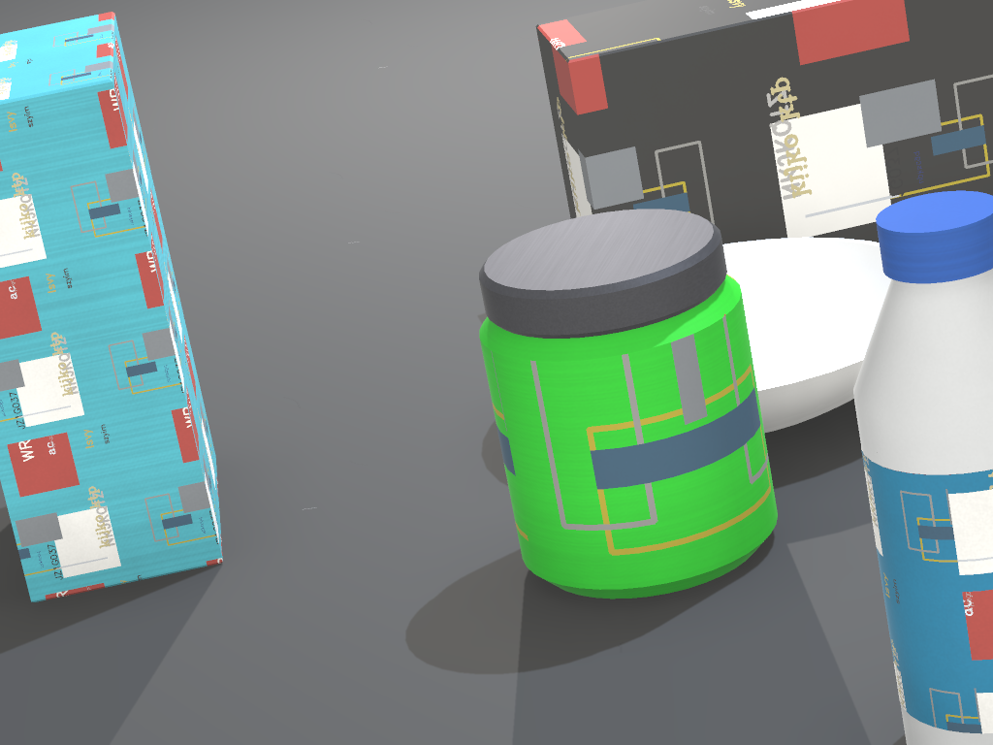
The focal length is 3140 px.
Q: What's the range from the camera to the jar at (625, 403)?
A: 903 millimeters or so.
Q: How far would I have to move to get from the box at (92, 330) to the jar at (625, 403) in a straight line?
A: I'd say 184 millimeters.
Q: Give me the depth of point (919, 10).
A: Approximately 1133 millimeters.
